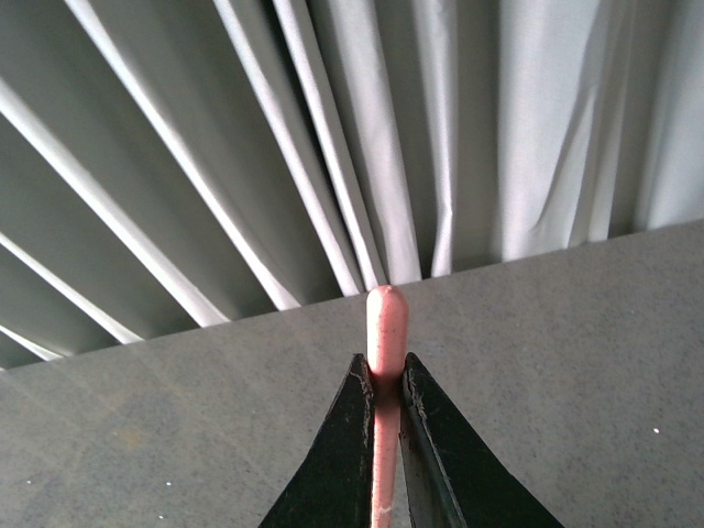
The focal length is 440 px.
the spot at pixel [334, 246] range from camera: 21.7in
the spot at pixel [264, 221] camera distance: 21.3in
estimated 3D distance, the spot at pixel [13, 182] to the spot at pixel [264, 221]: 11.4in
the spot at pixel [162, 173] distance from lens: 20.2in
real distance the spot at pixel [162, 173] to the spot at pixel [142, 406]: 12.3in
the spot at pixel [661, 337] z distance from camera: 17.7in
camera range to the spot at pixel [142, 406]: 23.1in
